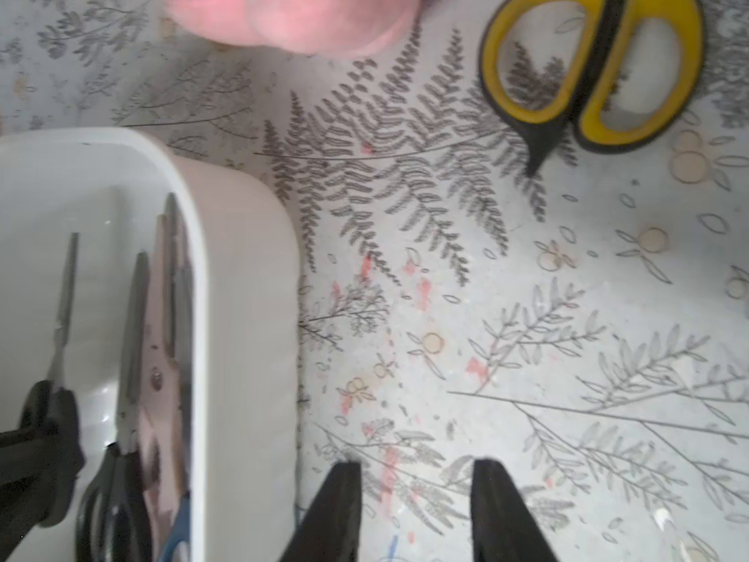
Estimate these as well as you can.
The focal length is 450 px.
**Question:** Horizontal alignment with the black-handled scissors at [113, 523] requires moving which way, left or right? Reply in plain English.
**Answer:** Compared with the jaws, the black-handled scissors at [113, 523] is off to the left.

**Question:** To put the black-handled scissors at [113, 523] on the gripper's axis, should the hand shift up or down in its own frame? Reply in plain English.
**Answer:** To aim directly at the black-handled scissors at [113, 523], the end effector must shift, in its own frame, down.

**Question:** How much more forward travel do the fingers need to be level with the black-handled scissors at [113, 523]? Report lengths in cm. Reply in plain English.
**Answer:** The gripper's remaining advance to be level with the black-handled scissors at [113, 523] is 8.1 centimeters.

